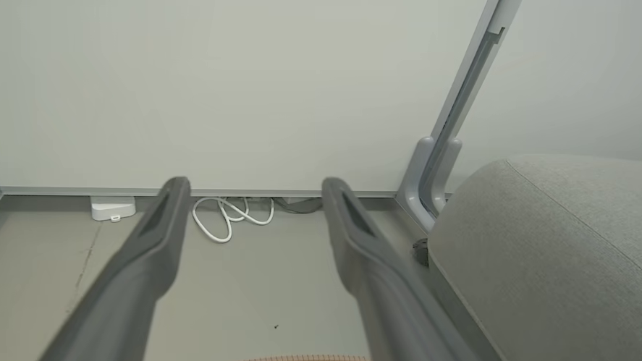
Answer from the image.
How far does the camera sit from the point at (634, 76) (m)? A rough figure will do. Maybe 0.95 meters.
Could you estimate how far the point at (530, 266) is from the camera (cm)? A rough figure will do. Roughly 52 centimeters from the viewpoint.
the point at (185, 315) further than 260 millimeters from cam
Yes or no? yes
